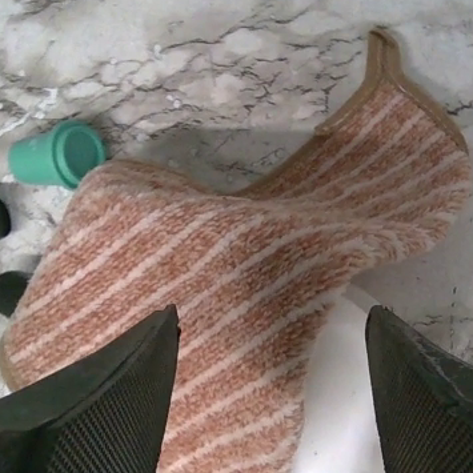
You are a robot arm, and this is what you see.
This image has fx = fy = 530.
- fingertips → the striped cloth located at (251, 257): 47 mm
